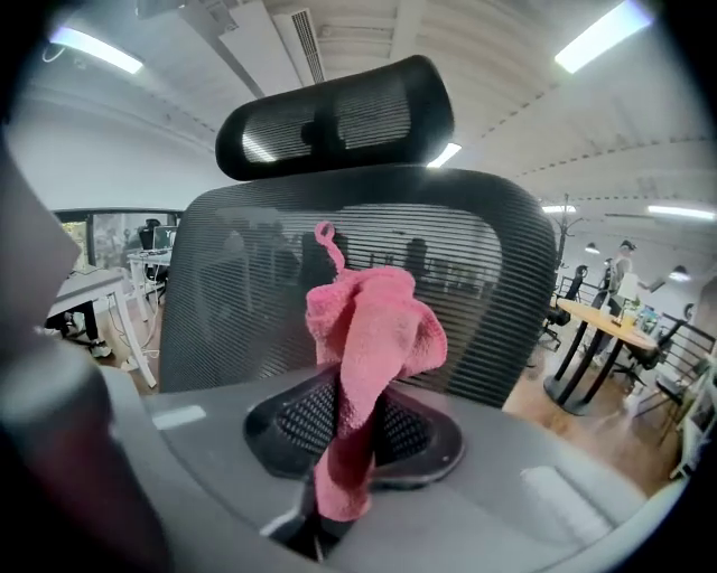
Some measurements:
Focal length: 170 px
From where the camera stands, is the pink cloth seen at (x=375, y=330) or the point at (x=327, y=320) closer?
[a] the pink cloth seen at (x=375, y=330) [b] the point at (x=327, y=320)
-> [a] the pink cloth seen at (x=375, y=330)
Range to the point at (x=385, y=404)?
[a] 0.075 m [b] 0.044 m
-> [a] 0.075 m
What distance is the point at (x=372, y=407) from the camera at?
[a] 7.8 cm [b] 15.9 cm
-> [a] 7.8 cm
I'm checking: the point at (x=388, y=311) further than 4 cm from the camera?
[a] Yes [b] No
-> [a] Yes
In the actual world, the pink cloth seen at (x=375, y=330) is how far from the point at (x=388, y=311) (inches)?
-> 0.5 in
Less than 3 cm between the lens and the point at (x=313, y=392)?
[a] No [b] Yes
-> [a] No
